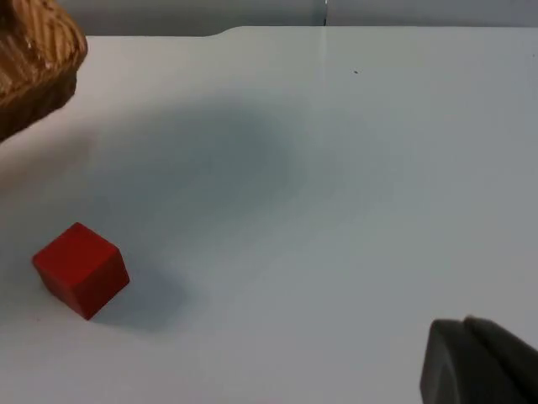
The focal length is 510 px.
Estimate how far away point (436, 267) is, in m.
0.470
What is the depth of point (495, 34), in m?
0.746
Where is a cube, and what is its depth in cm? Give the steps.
Pixel: (80, 268)
Endpoints: (54, 239), (111, 299)
Apparent size = √((111 - 54)² + (299 - 239)²) = 83 px
True size ≈ 6.8 cm
Depth = focal length × true size / apparent size = 510 × 6.8 / 83 = 41.8 cm
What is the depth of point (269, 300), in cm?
44.4
